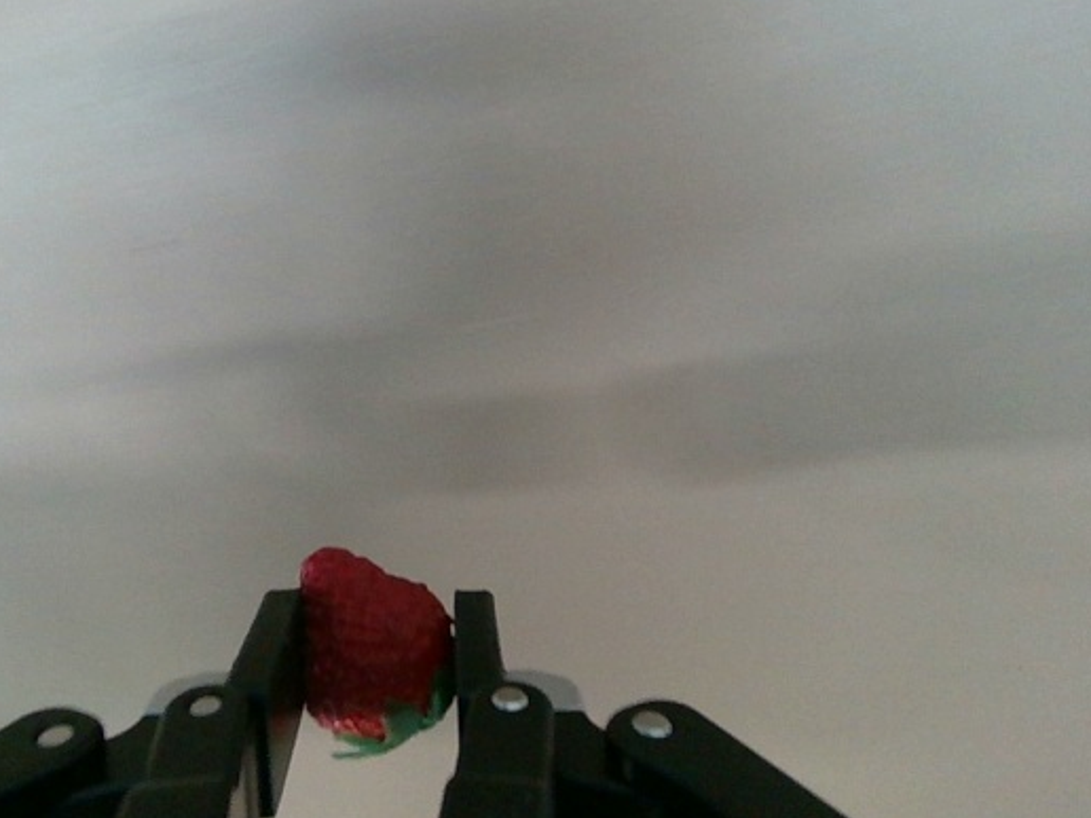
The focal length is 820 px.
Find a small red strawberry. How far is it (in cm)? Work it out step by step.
Pixel: (377, 628)
Edges: (376, 565), (376, 751)
Size in pixels = 751 - 565 = 186 px
True size ≈ 3.2 cm
Depth = focal length × true size / size in pixels = 820 × 3.2 / 186 = 14.1 cm
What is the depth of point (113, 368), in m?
0.279
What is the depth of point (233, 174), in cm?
23.5
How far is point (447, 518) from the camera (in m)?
0.264
